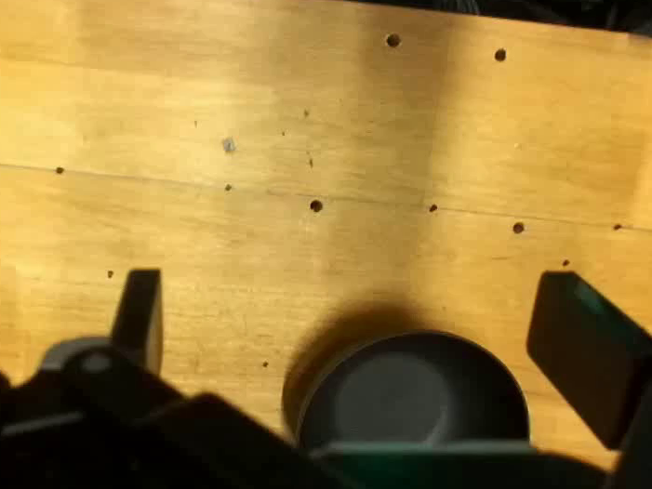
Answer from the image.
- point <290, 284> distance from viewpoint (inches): 21.6
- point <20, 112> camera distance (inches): 19.5
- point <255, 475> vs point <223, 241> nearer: point <255, 475>
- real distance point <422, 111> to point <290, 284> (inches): 6.7
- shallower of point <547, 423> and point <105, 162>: point <105, 162>
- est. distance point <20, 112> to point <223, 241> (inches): 7.2
